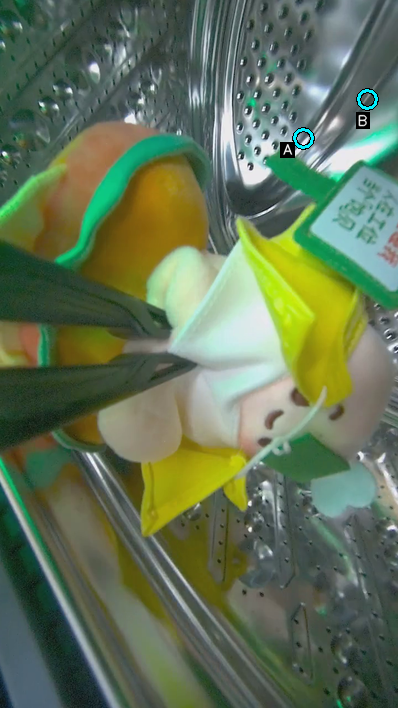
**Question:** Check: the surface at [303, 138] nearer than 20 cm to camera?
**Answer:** No.

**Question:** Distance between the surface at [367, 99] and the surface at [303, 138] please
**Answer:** 6.1 cm.

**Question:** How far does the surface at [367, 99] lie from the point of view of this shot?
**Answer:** 20.4 cm.

